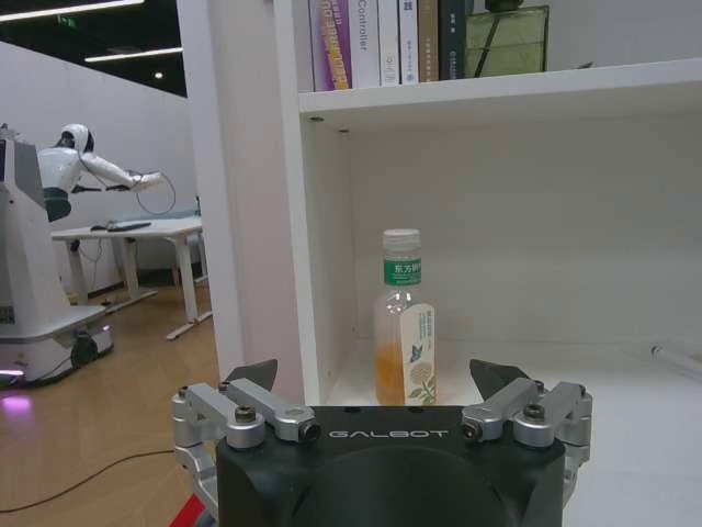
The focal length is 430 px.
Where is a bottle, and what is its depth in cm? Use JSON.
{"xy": [406, 372], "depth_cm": 46.1}
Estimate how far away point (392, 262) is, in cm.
45.8
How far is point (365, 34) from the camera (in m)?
0.450
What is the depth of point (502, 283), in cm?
65.4
